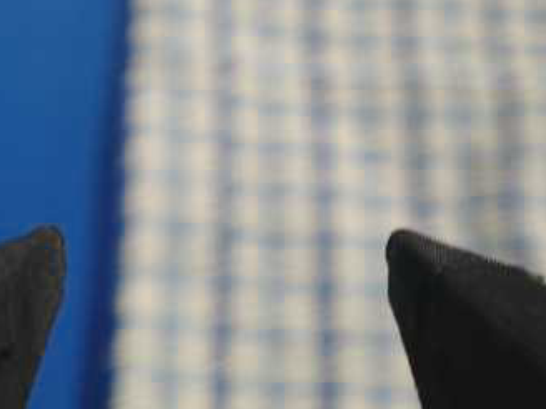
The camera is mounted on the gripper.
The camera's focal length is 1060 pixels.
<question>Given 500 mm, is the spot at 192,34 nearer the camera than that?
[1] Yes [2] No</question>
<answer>1</answer>
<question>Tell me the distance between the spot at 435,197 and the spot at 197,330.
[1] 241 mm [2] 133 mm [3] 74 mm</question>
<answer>3</answer>
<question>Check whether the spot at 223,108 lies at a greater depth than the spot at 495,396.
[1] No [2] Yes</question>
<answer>2</answer>
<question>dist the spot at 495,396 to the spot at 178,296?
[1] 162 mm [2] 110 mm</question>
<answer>1</answer>
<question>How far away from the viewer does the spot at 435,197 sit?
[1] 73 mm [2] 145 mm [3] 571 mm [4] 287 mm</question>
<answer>4</answer>
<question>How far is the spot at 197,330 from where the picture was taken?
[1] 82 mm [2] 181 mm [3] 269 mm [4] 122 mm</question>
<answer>3</answer>
